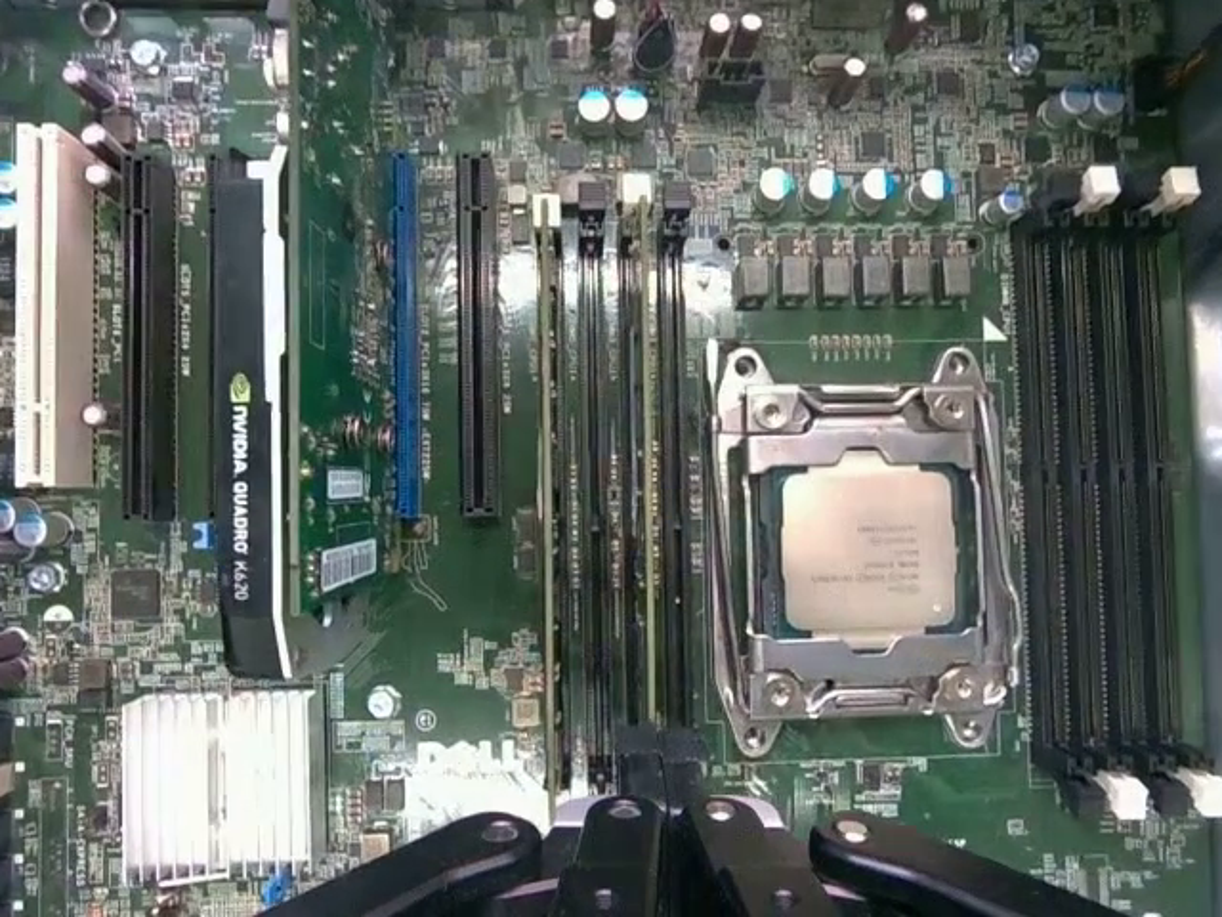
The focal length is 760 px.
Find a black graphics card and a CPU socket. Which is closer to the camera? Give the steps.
Black graphics card: pixel (249, 383), depth ≈ 12.2 cm
CPU socket: pixel (863, 553), depth ≈ 18.7 cm
Compare the depths: 12.2 < 18.7
Closer to the camera: black graphics card
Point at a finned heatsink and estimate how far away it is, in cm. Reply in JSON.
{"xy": [210, 763], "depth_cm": 17.7}
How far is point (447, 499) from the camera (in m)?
0.191
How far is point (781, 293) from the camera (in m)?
0.190
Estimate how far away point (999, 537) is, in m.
0.192
